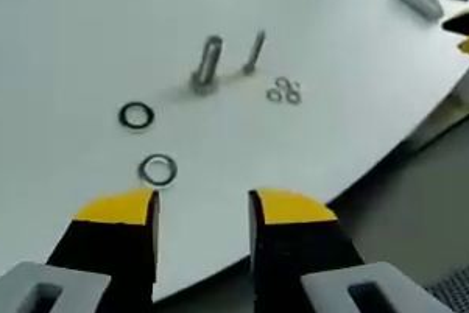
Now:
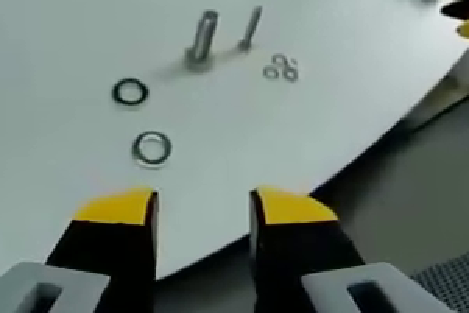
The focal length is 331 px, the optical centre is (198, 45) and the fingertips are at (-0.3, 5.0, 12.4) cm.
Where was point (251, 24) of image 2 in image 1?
[255, 48]
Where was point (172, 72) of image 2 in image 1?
[177, 95]
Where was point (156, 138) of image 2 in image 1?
[162, 161]
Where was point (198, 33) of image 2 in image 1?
[203, 58]
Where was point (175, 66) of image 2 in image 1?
[180, 89]
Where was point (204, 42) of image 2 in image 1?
[209, 66]
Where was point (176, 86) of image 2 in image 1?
[182, 109]
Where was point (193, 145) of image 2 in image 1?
[199, 167]
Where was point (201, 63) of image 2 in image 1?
[206, 86]
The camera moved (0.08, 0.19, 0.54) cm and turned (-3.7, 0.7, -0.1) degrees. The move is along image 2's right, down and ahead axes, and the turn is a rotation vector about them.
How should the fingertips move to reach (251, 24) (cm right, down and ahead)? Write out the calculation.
In image 1: (255, 48)
Lens distortion: small
With the camera's turn undone = (255, 48) rotated by (3.7, -0.7, 0.1) degrees = (251, 27)
Parallax in y = 27 - 24 = 3 px, too small to triangulate
Depth ≈ 36.4 cm
Right of the camera = (x - centre x) · depth / focal length = (251 - 198) · 36.4 / 331 = 5.8 cm
Down from the camera = (y - centre y) · depth / focal length = (24 - 45) · 36.4 / 331 = -2.3 cm
From the fingertips = (right, down, depth) - fingertips = (5.8, -2.3, 36.4) - (-0.3, 5.0, 12.4) = (6.1, -7.3, 24.0) cm
Between the fingers? no
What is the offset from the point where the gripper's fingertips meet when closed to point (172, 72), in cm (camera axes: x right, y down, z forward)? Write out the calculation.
In image 1: (177, 95)
Lens distortion: small
With the camera's turn undone = (177, 95) rotated by (3.7, -0.7, 0.1) degrees = (173, 73)
Parallax in x = 173 - 172 = 1 px, too small to triangulate
Depth ≈ 34.7 cm
Right of the camera = (x - centre x) · depth / focal length = (172 - 198) · 34.7 / 331 = -2.7 cm
Down from the camera = (y - centre y) · depth / focal length = (72 - 45) · 34.7 / 331 = 2.8 cm
From the fingertips = (right, down, depth) - fingertips = (-2.7, 2.8, 34.7) - (-0.3, 5.0, 12.4) = (-2.4, -2.2, 22.3) cm
Between the fingers? no
